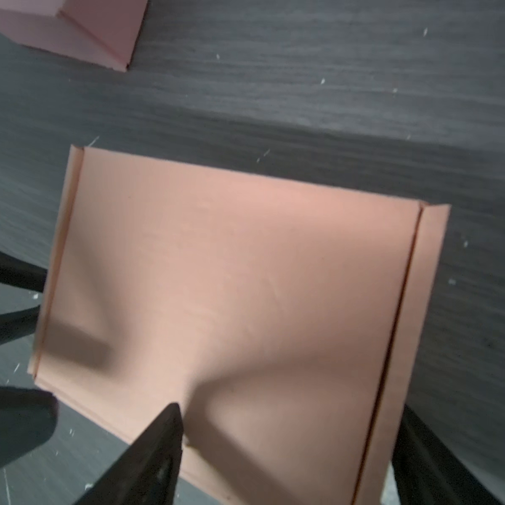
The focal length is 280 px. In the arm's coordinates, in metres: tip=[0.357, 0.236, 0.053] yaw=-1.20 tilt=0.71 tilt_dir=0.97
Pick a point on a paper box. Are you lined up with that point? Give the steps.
Paper box: pixel (89, 30)
Where the gripper would land, going straight down: (282, 416)
Error right in the picture ≈ -0.120 m
Error up in the picture ≈ 0.175 m
Picture right, in the arm's axes = (cos(yaw), sin(yaw)) = (cos(-1.20), sin(-1.20)) = (0.362, -0.932)
Picture up, in the arm's axes = (-sin(yaw), cos(yaw)) = (0.932, 0.362)
Move = error right × picture right + error up × picture up = -0.120 × (0.362, -0.932) + 0.175 × (0.932, 0.362) = (0.120, 0.175) m
Goal = tip + move = (0.357, 0.236) + (0.120, 0.175) = (0.477, 0.411) m
Distance to move = √(0.120² + 0.175²) = 0.212 m
Lined up (within 0.02 m)? 0.212 ≥ 0.02, so no
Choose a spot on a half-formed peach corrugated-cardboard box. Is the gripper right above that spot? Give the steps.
Half-formed peach corrugated-cardboard box: pixel (238, 293)
Where the gripper would land, going straight down: (282, 416)
Error right in the picture ≈ -0.011 m
Error up in the picture ≈ 0.039 m
Picture right, in the arm's axes = (cos(yaw), sin(yaw)) = (cos(-1.20), sin(-1.20)) = (0.362, -0.932)
Picture up, in the arm's axes = (-sin(yaw), cos(yaw)) = (0.932, 0.362)
Move = error right × picture right + error up × picture up = -0.011 × (0.362, -0.932) + 0.039 × (0.932, 0.362) = (0.032, 0.024) m
Goal = tip + move = (0.357, 0.236) + (0.032, 0.024) = (0.389, 0.260) m
Distance to move = √(0.032² + 0.024²) = 0.040 m
Lined up (within 0.02 m)? 0.040 ≥ 0.02, so no
